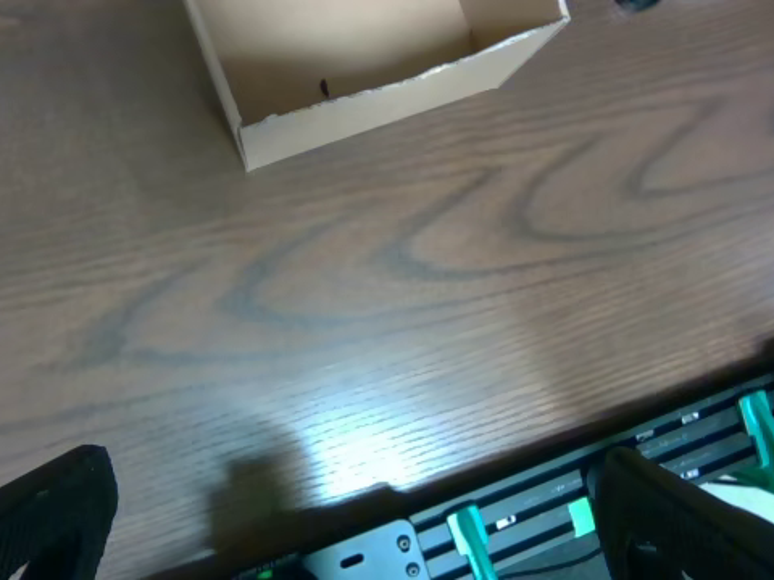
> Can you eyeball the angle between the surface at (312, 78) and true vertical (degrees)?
~87 degrees
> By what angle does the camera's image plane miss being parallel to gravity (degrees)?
~78 degrees
